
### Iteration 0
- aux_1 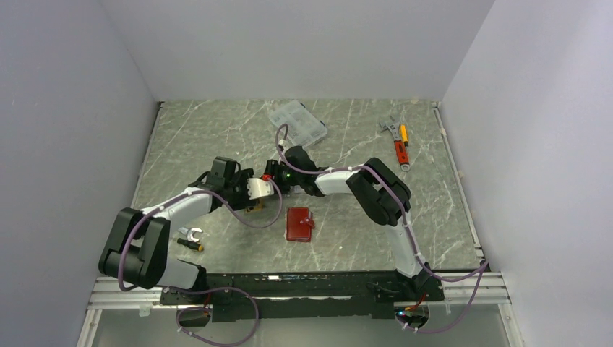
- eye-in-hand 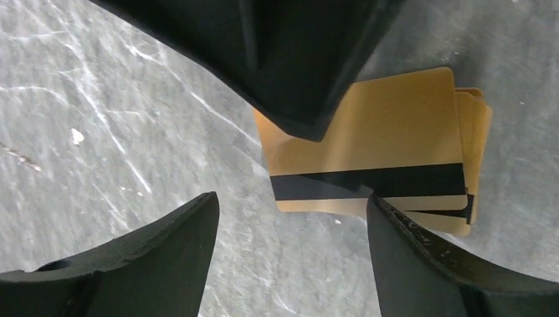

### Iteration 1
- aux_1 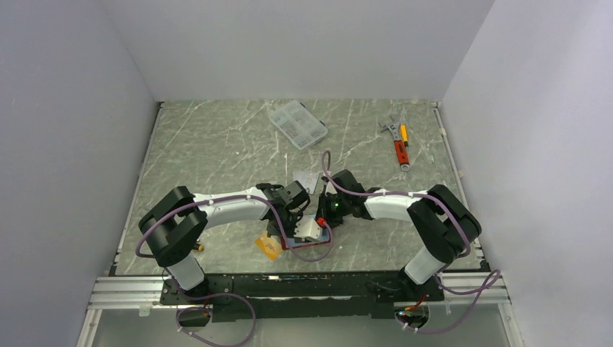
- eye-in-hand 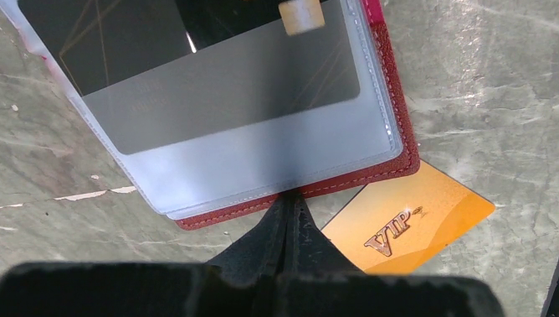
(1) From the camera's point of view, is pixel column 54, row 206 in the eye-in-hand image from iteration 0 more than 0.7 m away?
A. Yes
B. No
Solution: B
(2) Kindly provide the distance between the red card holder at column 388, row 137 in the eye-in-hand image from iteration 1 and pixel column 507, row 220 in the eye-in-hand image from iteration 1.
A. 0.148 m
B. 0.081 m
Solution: B
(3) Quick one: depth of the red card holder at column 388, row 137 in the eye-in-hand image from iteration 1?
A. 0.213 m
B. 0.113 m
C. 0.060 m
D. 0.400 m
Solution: B
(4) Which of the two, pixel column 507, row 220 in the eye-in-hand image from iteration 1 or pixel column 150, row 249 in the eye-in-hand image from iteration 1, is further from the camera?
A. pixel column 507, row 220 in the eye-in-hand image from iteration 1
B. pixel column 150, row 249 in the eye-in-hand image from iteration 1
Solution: B
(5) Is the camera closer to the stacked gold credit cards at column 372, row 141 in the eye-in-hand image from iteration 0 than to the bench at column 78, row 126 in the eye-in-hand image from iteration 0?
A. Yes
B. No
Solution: A
